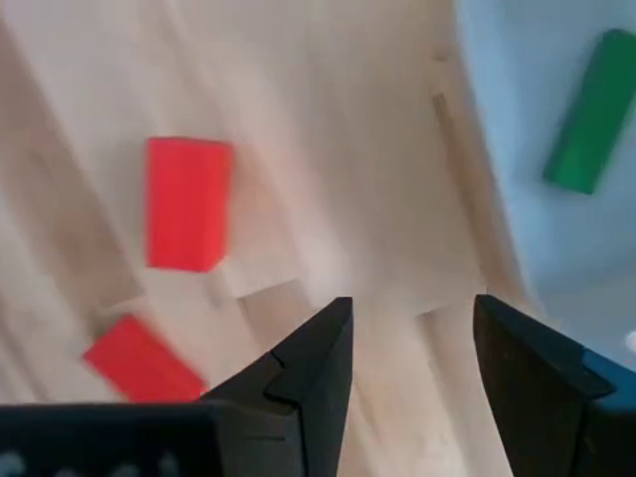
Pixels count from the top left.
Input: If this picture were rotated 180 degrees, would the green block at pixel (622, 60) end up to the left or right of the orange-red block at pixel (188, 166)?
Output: left
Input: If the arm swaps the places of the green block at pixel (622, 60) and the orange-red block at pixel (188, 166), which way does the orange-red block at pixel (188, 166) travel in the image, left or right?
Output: right
